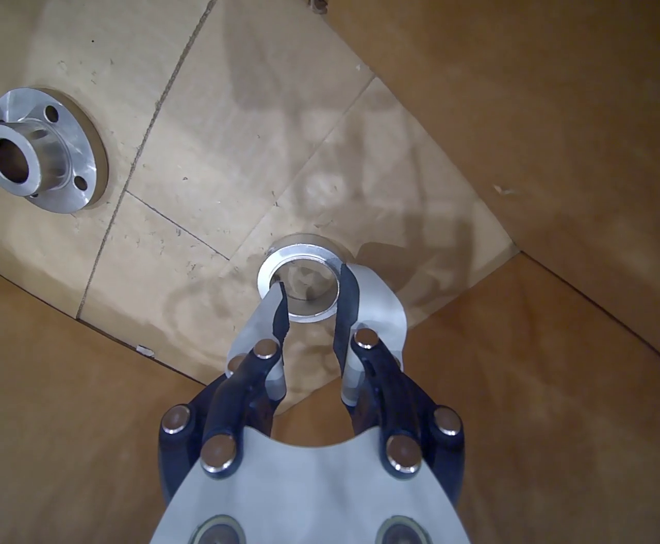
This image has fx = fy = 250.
**Question:** distance from camera to the point at (178,153) in meters?
**Answer:** 0.113

**Question:** How far away does the point at (147,482) sit from the point where this was shot in meters?
**Answer:** 0.142

**Question:** Tell me the distance between the camera and the point at (590,332). In meters, please.
**Answer:** 0.090

**Question:** Are the camera and the point at (300,92) less than 0.04 meters apart? True or false?
**Answer:** False.

**Question:** Tell me the distance between the point at (178,153) and the point at (147,482). In meters, please.
**Answer:** 0.187

**Question:** the depth at the point at (409,171) in meters?
**Answer:** 0.113

**Question:** Which is closer to where the photo was taken from, the point at (120,226) or the point at (376,390)?
**Answer:** point at (376,390)

**Question:** what's the real distance the point at (376,390) to the point at (120,226)
In meters, please.
**Answer:** 0.152

